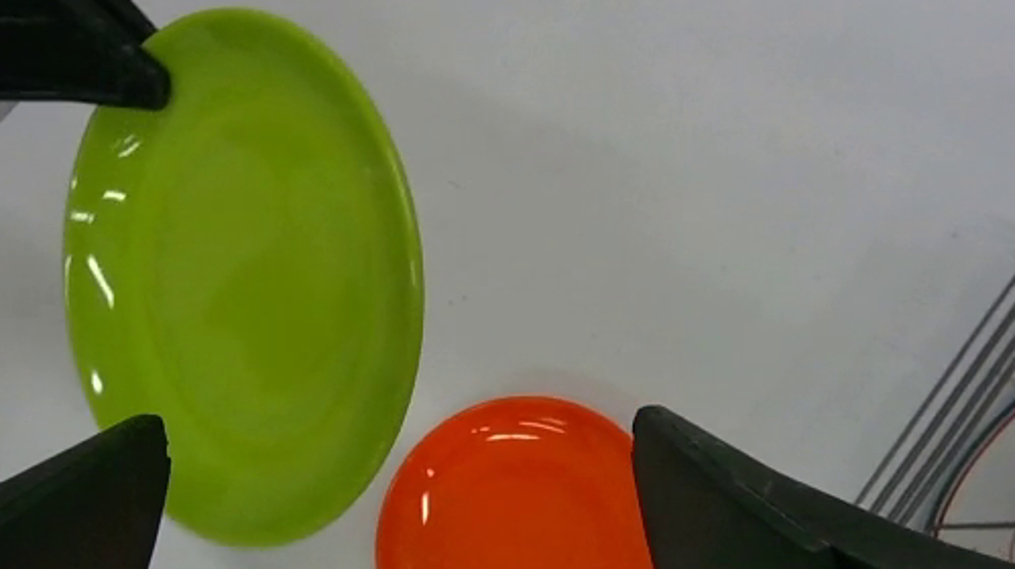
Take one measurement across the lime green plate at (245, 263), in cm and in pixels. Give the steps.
Actual size ≈ 14.2 cm
Edge pixels: (233, 8), (253, 543)
Size in the image = √((253 - 233)² + (543 - 8)²) = 535 px
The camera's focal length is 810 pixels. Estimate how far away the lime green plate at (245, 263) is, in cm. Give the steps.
Depth = focal length · actual size / size in the image = 810 · 14.2 / 535 = 21.5 cm
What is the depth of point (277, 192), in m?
0.22
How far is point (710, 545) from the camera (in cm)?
10.8
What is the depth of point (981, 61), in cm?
44.7
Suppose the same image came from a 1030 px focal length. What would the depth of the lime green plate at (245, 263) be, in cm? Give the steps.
Depth = focal length · actual size / size in the image = 1030 · 14.2 / 535 = 27.3 cm
